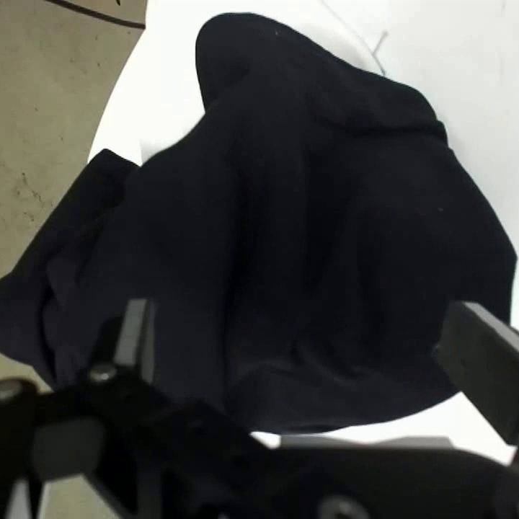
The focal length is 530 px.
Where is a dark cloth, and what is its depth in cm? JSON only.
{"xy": [302, 229], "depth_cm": 21.3}
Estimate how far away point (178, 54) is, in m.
0.46
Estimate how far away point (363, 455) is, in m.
0.10
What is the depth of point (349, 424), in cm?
27.9
